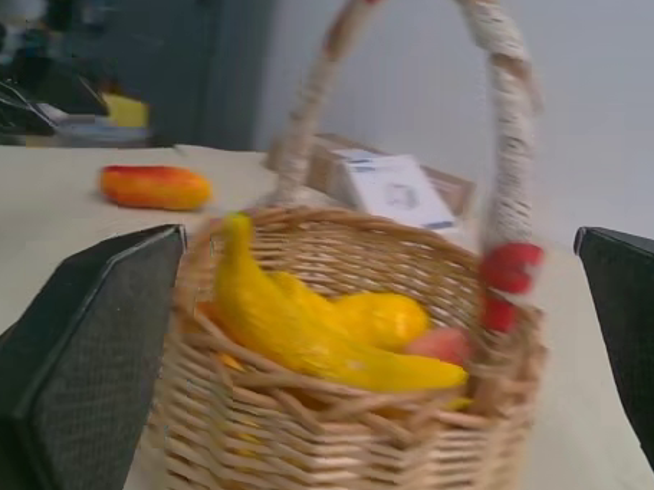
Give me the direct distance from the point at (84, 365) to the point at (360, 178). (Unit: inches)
26.6 in.
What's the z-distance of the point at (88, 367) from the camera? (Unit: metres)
0.065 m.
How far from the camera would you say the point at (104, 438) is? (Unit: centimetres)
6.9 cm.
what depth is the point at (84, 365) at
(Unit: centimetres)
6.4 cm.
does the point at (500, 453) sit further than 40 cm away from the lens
Nope.
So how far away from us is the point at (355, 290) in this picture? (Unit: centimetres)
39.2 cm.
